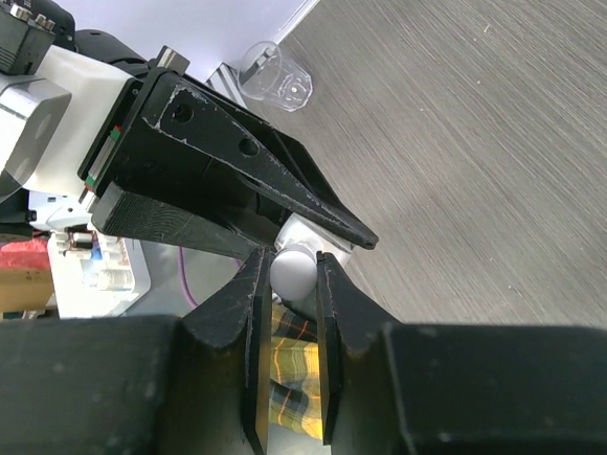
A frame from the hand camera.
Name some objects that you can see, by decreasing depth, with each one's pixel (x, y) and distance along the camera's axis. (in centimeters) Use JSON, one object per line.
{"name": "white tray", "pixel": [74, 299], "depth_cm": 87.4}
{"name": "clear plastic cup", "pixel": [266, 73], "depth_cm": 60.6}

